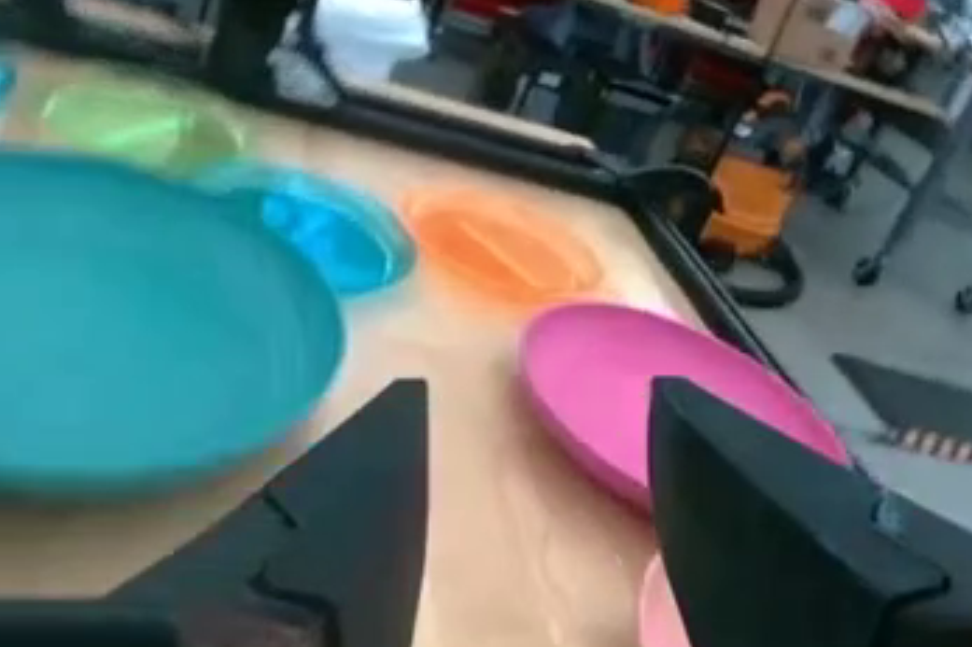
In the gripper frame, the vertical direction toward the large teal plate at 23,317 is down.
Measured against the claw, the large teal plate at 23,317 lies left.
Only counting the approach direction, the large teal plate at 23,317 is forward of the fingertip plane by 28 centimetres.
